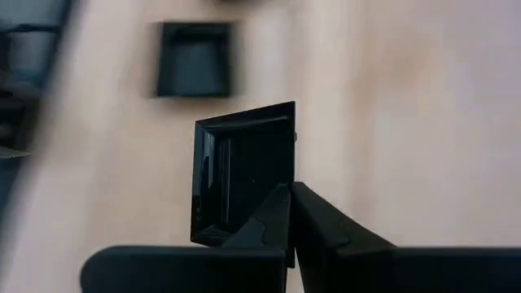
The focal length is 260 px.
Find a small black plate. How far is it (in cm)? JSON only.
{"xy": [194, 58], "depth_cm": 19.0}
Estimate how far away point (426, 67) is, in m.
0.202
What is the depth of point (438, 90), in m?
0.198
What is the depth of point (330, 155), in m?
0.184
